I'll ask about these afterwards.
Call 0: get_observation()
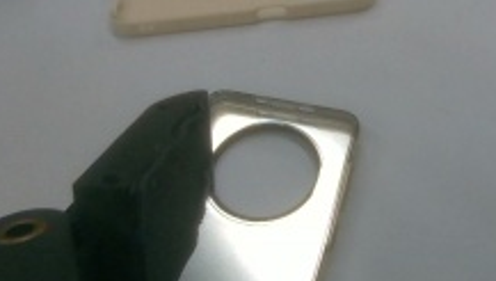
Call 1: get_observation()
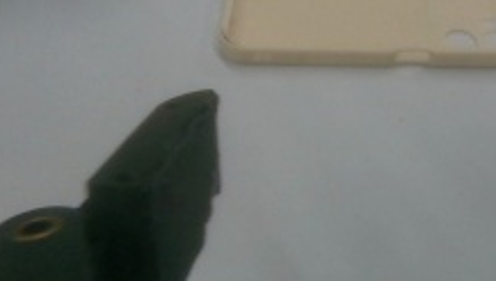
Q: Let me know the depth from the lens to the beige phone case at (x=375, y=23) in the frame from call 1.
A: Close to 26.1 cm.
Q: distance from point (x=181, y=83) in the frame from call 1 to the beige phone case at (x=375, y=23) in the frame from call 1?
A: Estimated: 10.8 cm.
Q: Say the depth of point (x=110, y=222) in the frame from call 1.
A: Estimated at 7.2 cm.
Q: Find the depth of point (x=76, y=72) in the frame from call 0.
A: About 29.4 cm from the camera.
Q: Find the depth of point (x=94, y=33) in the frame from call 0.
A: Somewhere near 31.5 cm.
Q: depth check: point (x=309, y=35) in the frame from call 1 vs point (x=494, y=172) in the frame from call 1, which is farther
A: It would be point (x=309, y=35) in the frame from call 1.
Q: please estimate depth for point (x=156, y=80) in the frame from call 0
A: About 28.2 cm from the camera.
